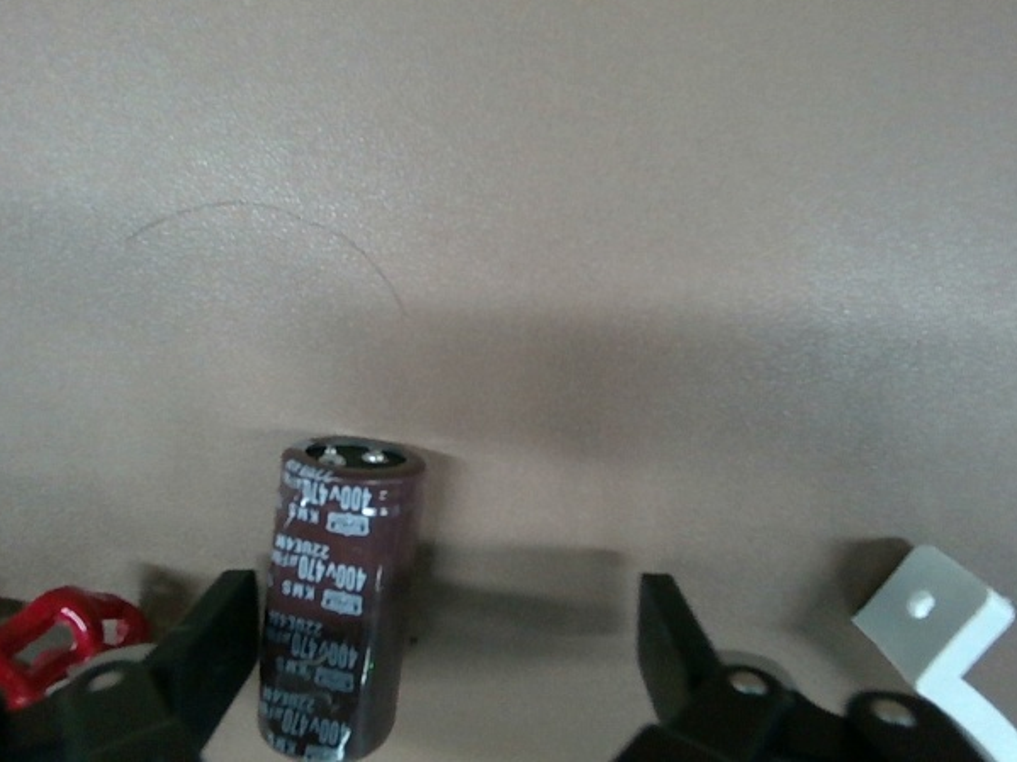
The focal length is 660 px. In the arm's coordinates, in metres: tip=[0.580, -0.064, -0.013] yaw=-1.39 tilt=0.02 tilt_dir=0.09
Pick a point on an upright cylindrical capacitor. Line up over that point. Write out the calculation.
Upright cylindrical capacitor: at (337, 594)
Spot straight below the gripper: (448, 610)
Offset right in the picture ≈ -0.019 m
Offset up in the picture ≈ 0.020 m
Picture right, in the arm's axes = (cos(yaw), sin(yaw)) = (cos(-1.39), sin(-1.39)) = (0.180, -0.984)
Picture up, in the arm's axes = (-sin(yaw), cos(yaw)) = (0.984, 0.180)
Move = offset right × picture right + offset up × picture up = -0.019 × (0.180, -0.984) + 0.020 × (0.984, 0.180) = (0.016, 0.022) m
Target = tip + move = (0.580, -0.064) + (0.016, 0.022) = (0.596, -0.042) m
Length of the move = √(0.016² + 0.022²) = 0.027 m
Lined up before moving (within 0.02 m)? 0.027 ≥ 0.02, so no
